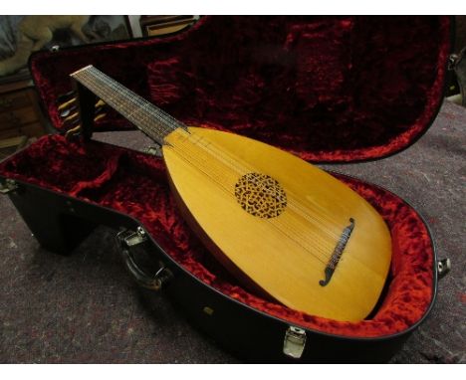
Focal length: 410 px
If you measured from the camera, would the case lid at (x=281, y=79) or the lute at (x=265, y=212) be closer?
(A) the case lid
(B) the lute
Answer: (B) the lute
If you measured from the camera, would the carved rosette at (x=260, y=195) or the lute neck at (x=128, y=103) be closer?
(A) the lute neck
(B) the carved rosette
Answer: (B) the carved rosette
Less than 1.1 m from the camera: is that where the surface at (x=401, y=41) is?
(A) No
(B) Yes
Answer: (B) Yes
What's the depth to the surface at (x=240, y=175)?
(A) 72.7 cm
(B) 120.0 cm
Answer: (A) 72.7 cm
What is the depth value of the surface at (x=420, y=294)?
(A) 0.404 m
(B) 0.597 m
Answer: (B) 0.597 m
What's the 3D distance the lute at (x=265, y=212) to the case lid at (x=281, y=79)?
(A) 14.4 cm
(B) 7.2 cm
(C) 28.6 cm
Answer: (C) 28.6 cm
